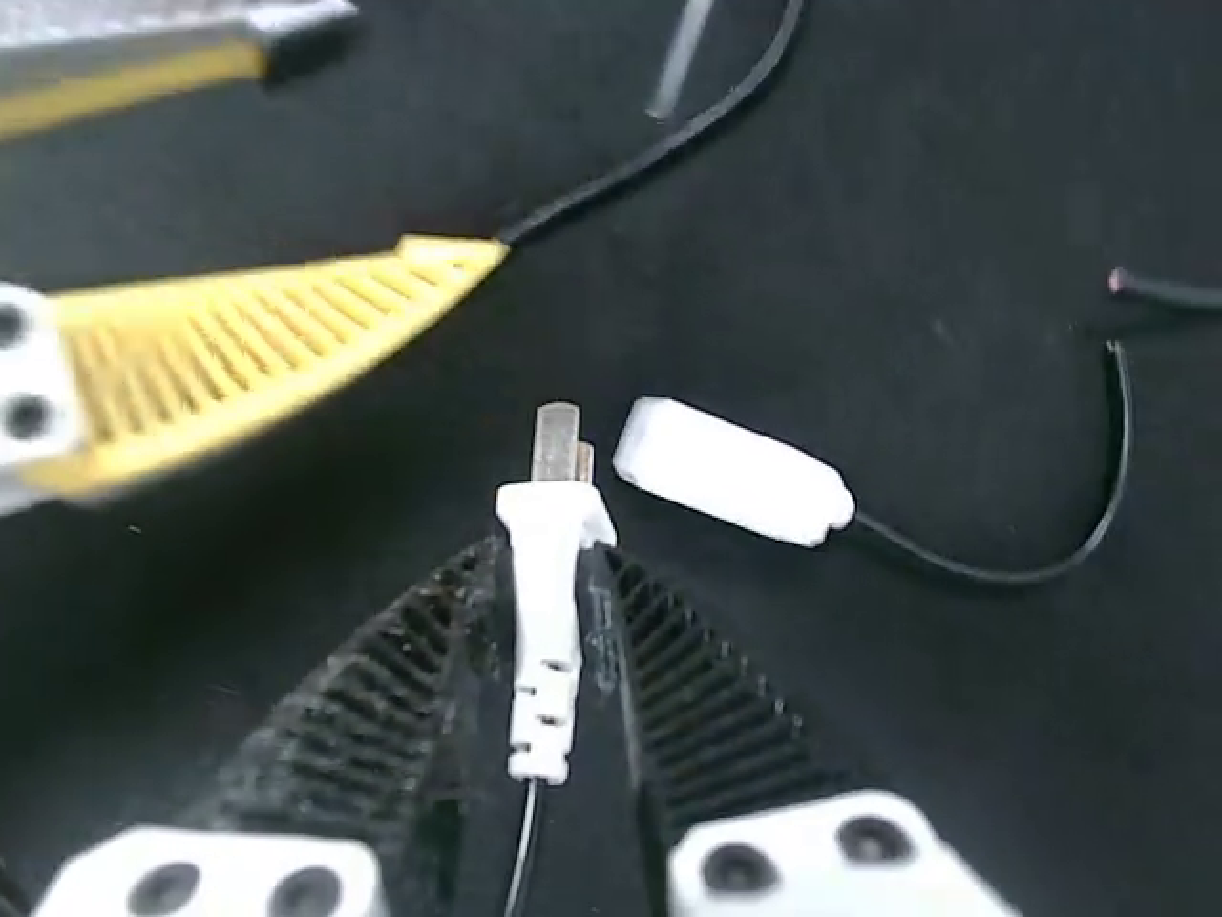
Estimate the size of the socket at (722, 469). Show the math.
True size ≈ 5.7 cm
Edge pixels: (623, 431), (850, 518)
Apparent size = √((850 − 623)² + (518 − 431)²) = 243 px
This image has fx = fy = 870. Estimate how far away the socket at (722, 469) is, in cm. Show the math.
Depth = focal length × true size ÷ apparent size = 870 × 5.7 ÷ 243 = 20.4 cm
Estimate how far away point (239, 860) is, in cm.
7.2
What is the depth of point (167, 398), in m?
0.104
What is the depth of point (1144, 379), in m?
0.228
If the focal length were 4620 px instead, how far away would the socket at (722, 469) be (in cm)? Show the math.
Depth = focal length × true size ÷ apparent size = 4620 × 5.7 ÷ 243 = 108.4 cm
